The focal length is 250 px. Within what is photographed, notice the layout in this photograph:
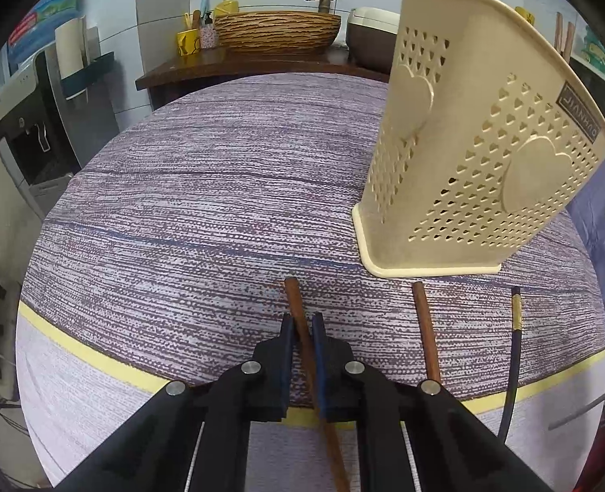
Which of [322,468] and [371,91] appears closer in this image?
[322,468]

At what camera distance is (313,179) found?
198 millimetres

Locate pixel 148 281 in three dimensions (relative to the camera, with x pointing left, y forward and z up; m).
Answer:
(0.099, 0.134, -0.022)

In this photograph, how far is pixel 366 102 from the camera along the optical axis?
12.54 inches

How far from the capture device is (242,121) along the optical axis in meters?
0.253

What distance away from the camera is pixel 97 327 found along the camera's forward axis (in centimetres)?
11.1

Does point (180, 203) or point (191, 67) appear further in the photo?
point (191, 67)

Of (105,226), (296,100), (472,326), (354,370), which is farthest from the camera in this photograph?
(296,100)

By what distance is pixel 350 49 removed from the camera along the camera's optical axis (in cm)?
49.8

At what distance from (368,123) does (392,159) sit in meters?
0.201

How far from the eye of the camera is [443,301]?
0.142m

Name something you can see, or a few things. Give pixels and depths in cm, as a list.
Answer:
- brown chopstick (296,306): 13.2 cm
- purple tablecloth (190,213): 16.6 cm

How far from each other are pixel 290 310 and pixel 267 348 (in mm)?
44

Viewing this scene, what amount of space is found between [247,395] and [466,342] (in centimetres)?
14.0

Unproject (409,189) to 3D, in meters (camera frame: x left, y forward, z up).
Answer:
(-0.046, 0.097, 0.025)

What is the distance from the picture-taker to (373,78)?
512mm

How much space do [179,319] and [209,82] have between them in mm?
691

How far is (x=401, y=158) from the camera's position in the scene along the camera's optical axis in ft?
0.325
